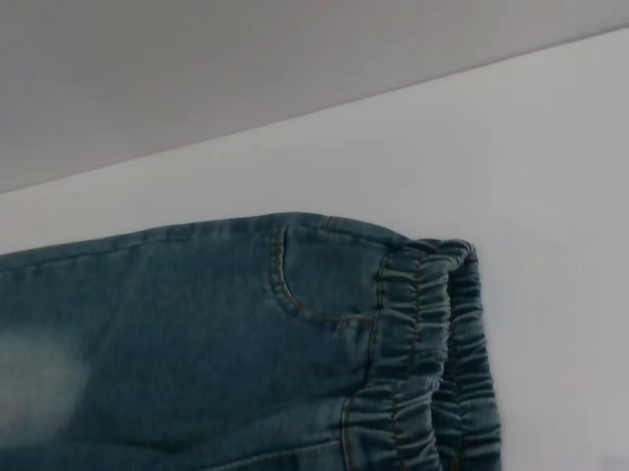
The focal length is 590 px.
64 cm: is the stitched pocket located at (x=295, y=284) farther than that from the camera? no
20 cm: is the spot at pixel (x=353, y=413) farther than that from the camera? yes
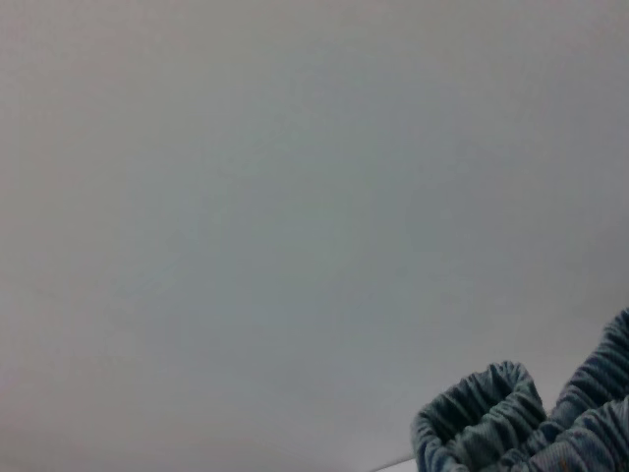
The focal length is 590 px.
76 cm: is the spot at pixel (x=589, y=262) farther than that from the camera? no
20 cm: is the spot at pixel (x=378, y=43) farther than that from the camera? yes
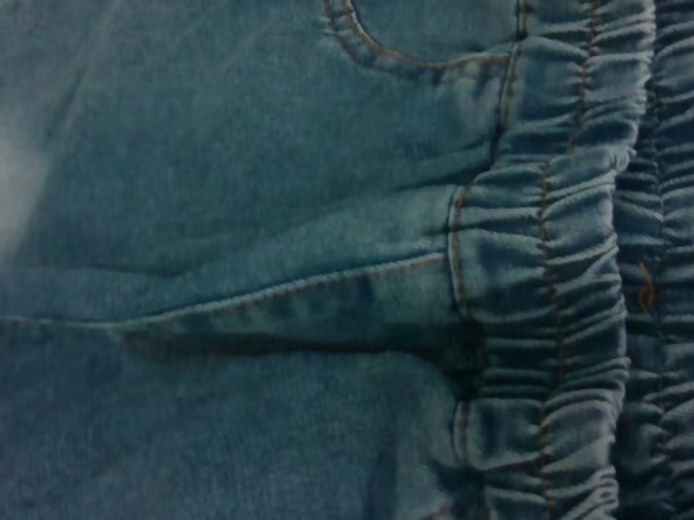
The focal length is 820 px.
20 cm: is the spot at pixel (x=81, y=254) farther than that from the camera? yes
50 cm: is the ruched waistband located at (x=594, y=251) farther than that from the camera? no
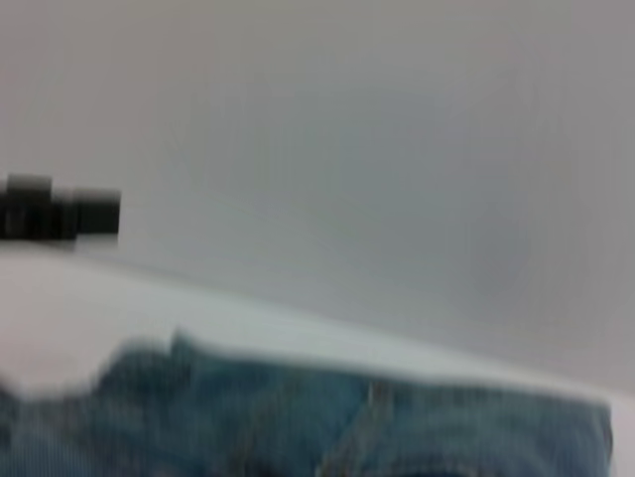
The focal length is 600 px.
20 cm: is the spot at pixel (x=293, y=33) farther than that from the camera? yes
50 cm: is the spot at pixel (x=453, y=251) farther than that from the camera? no
